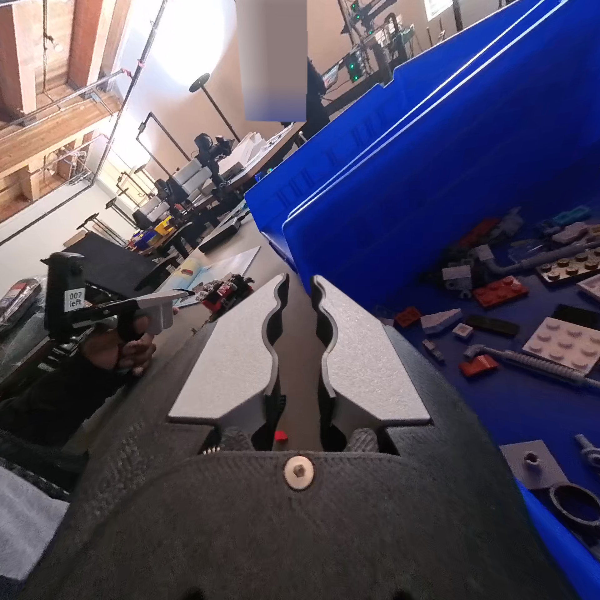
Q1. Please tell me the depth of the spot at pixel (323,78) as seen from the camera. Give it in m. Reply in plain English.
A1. From the viewpoint of this photo, the spot at pixel (323,78) is 2.387 meters away.

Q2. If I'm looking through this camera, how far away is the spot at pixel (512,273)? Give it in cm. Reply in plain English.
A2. Relative to the camera, the spot at pixel (512,273) sits at a depth of 16.7 centimeters.

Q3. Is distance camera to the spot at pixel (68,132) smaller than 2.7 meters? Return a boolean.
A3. false

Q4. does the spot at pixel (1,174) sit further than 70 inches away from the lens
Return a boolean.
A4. true

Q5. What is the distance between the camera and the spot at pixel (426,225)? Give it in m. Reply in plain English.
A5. The spot at pixel (426,225) is at a depth of 0.192 meters.

